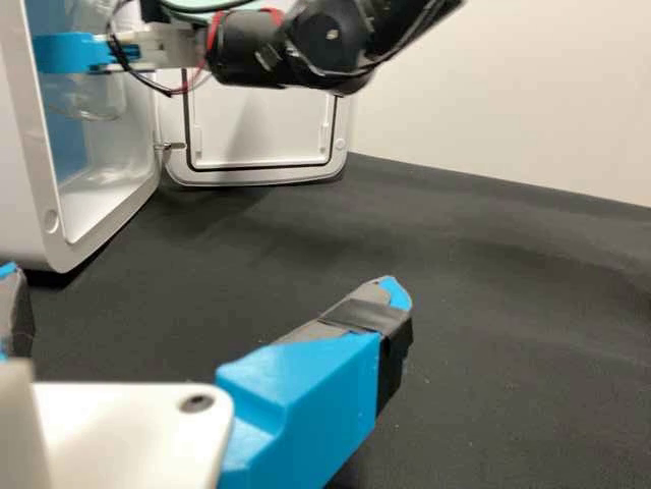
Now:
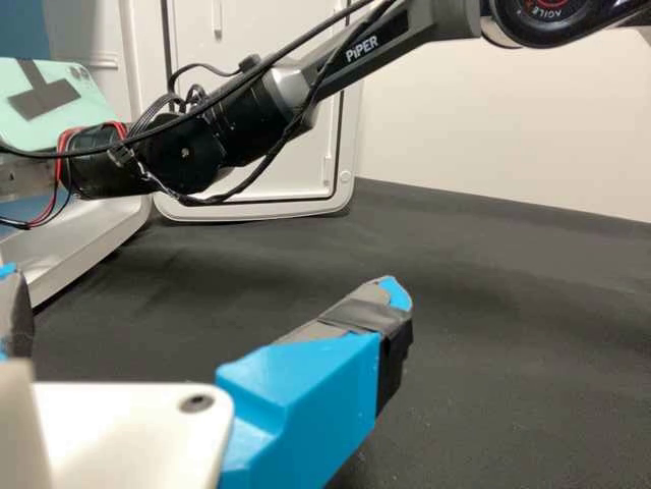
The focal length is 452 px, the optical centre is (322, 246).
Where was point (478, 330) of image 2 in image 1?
[475, 299]
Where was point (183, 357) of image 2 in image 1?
[200, 315]
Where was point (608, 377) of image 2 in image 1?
[594, 343]
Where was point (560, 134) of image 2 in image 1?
[560, 116]
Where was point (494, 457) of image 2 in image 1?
[488, 408]
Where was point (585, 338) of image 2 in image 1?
[574, 308]
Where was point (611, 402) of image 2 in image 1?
[596, 365]
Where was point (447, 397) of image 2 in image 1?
[445, 357]
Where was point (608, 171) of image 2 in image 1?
[604, 154]
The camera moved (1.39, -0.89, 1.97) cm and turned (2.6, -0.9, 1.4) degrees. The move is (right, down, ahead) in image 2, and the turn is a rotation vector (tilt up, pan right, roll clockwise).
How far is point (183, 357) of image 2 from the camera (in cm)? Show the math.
In image 1: (200, 315)
Lens distortion: small
Without the rotation = (200, 315) rotated by (-2.6, 0.9, -1.4) degrees = (209, 339)
Disparity in x = 209 - 183 = 26 px
Pixels from centre = 209 - 322 = -113 px
Depth = (focal length · move right - pixels from centre · move ahead) / disparity = (452 · 1.39 - (-113) · 1.97) / 26 = (628.28 - (-222.61)) / 26 = 850.89 / 26 = 32.7 cm
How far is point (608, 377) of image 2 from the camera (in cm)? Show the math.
In image 1: (594, 343)
Lens distortion: small
Without the rotation = (594, 343) rotated by (-2.6, 0.9, -1.4) degrees = (609, 359)
Disparity in y = 359 - 377 = -18 px
Pixels from centre = 359 - 246 = 113 px
Depth = (focal length · move down - pixels from centre · move ahead) / disparity = (452 · (-0.89) - 113 · 1.97) / (-18) = (-402.28 - 222.61) / (-18) = -624.89 / (-18) = 34.7 cm
